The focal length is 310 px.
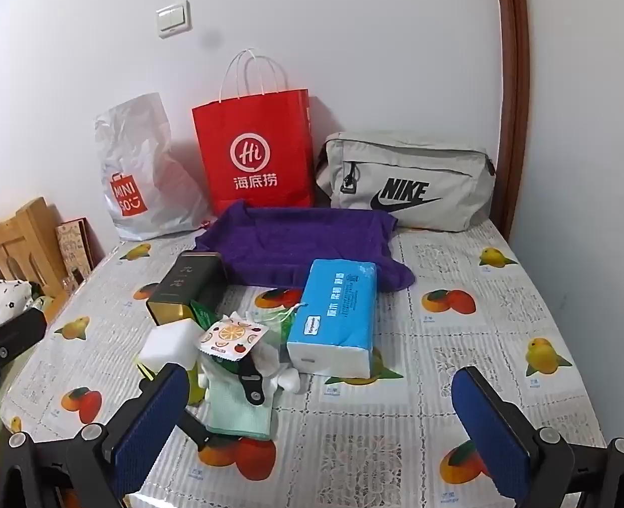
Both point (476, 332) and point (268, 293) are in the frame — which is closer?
point (476, 332)

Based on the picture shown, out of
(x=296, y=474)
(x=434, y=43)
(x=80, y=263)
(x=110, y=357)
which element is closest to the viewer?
(x=296, y=474)

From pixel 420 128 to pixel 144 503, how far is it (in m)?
0.843

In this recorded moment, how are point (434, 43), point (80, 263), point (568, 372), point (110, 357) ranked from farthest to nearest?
point (80, 263), point (434, 43), point (110, 357), point (568, 372)

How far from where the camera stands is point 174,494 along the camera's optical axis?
213 millimetres

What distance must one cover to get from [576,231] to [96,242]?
1.353m

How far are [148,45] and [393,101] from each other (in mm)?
634

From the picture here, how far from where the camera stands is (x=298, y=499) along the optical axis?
213mm

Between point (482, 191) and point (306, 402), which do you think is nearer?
point (306, 402)

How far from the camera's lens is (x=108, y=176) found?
0.558 m

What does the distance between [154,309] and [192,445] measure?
0.200 meters

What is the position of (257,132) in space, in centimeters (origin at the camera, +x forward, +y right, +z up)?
(58.7, -11.1, 24.7)

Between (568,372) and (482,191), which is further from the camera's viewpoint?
(482,191)

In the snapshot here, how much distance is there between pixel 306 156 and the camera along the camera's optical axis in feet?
2.053

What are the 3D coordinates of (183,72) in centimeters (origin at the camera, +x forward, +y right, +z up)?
(61.9, -31.7, 45.3)

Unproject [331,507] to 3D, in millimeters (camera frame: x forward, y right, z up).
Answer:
(203, 16, -221)

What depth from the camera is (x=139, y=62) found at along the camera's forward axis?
23.48 inches

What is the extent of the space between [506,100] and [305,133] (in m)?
0.505

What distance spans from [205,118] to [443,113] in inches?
21.34

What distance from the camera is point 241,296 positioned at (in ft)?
1.544

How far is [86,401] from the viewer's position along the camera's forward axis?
0.302m

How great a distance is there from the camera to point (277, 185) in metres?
0.647

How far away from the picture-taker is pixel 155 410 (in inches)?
3.08
